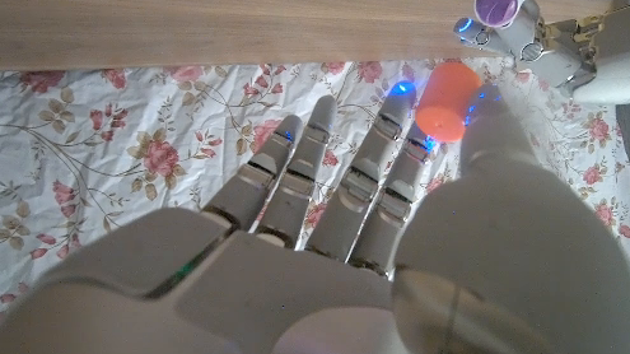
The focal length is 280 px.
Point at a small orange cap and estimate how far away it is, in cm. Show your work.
Location: (447, 101)
Edge pixels: (434, 138), (461, 61)
Size in the image = √((461 − 434)² + (138 − 61)²) = 82 px
Physical size ≈ 3.5 cm
Depth = focal length × physical size / size in the image = 280 × 3.5 / 82 = 12.0 cm
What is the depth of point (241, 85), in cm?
54.9
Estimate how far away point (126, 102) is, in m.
0.49
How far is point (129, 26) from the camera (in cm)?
36.9
